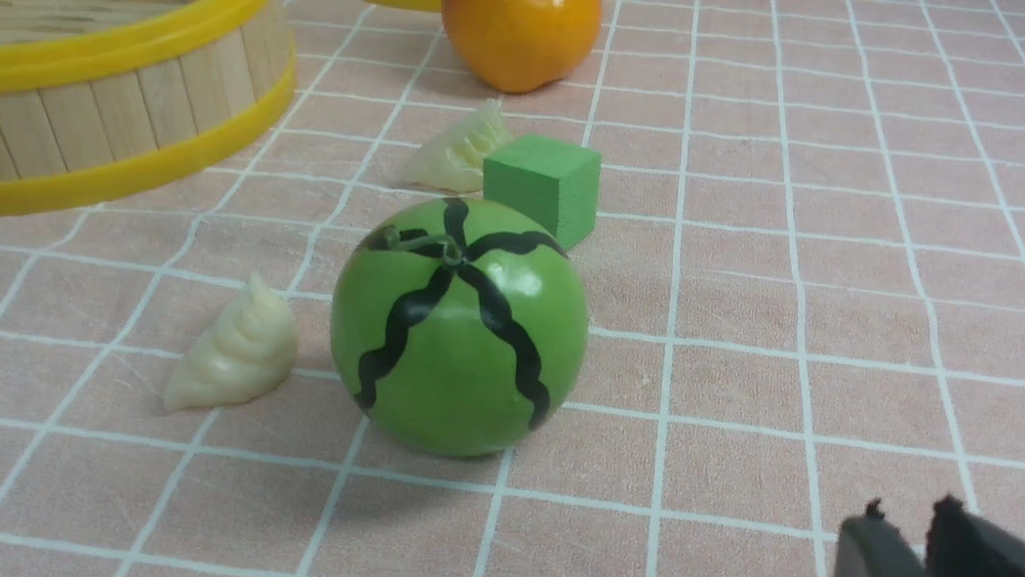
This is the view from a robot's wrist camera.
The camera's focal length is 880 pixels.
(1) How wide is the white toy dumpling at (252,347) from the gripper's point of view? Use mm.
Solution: Around 28 millimetres
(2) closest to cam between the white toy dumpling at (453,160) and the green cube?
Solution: The green cube
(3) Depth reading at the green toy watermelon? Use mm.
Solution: Around 227 millimetres
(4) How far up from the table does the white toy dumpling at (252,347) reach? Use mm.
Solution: Around 24 millimetres
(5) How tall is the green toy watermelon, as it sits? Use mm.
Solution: Around 75 millimetres
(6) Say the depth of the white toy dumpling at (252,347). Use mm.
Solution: Around 286 millimetres
